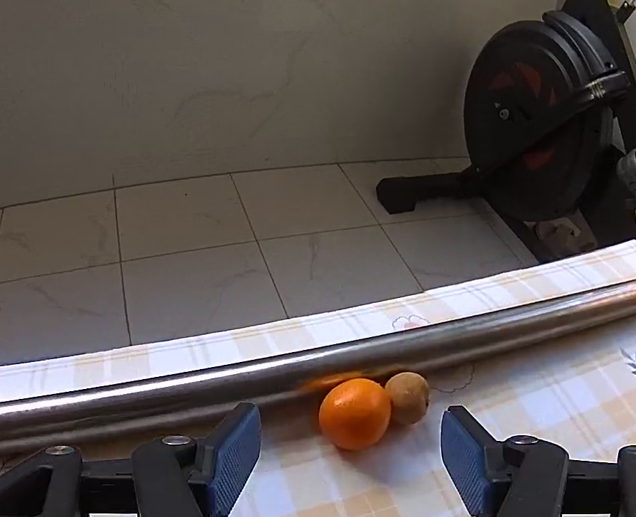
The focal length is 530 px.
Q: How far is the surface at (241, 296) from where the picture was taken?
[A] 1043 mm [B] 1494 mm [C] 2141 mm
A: [A] 1043 mm
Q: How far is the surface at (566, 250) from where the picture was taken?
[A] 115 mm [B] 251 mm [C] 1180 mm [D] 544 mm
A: [C] 1180 mm
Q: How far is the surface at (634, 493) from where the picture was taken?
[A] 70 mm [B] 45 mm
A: [A] 70 mm
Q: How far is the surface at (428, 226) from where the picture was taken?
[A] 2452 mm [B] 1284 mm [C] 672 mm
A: [B] 1284 mm
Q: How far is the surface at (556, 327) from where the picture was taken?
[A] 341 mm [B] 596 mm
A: [A] 341 mm
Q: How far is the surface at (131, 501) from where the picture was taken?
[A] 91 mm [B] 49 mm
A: [A] 91 mm
